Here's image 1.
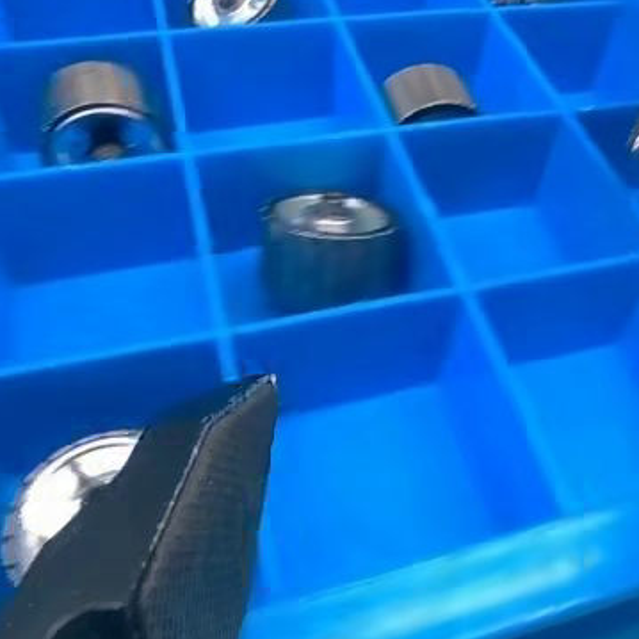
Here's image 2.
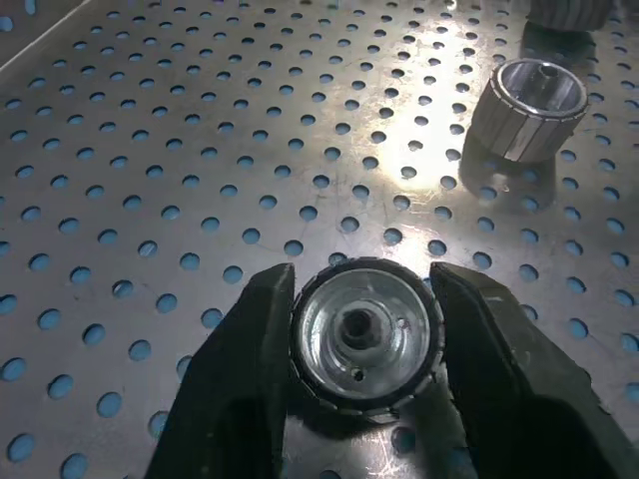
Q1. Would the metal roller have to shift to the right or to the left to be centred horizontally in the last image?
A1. left

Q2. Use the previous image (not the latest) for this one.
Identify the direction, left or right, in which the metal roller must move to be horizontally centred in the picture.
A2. left

